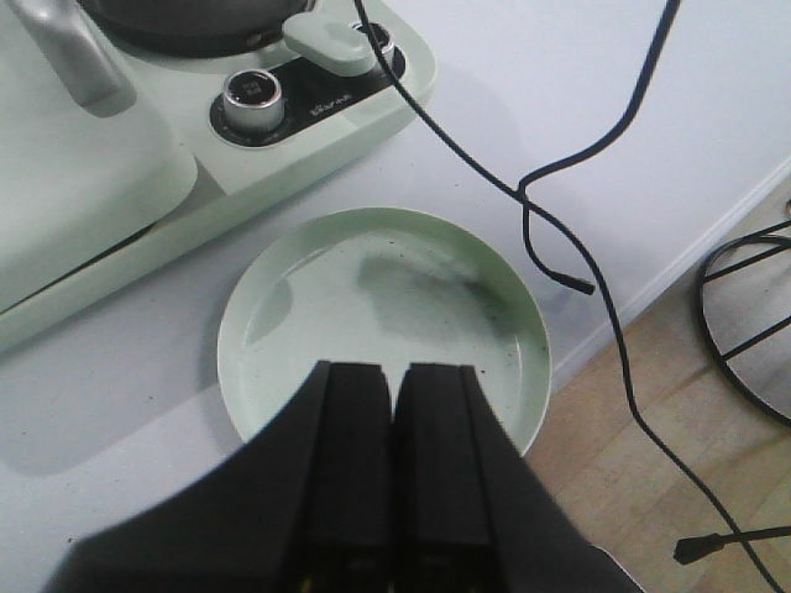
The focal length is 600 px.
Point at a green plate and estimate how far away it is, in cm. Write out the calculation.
Position in the image: (388, 287)
Edges: (223, 319), (545, 332)
Apparent span = sqrt((545 - 223)^2 + (332 - 319)^2) = 322 px
Real span: about 18.4 cm
Depth = focal length * real span / apparent span = 600 * 18.4 / 322 = 34.3 cm
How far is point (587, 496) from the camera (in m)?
1.15
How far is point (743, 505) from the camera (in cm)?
118.6
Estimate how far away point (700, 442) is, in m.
1.24
